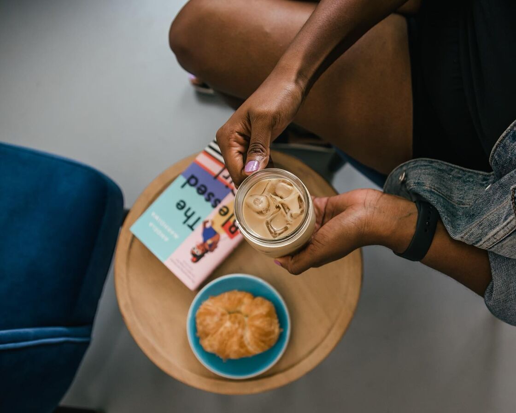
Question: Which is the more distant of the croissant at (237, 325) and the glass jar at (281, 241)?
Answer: the croissant

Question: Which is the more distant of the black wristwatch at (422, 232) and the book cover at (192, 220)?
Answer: the book cover

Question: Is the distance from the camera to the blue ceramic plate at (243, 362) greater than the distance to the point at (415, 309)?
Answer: no

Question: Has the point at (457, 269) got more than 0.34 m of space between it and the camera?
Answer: yes

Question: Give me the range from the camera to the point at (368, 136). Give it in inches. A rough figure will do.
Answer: 27 in

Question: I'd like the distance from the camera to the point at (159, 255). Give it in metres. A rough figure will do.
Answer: 0.73 m

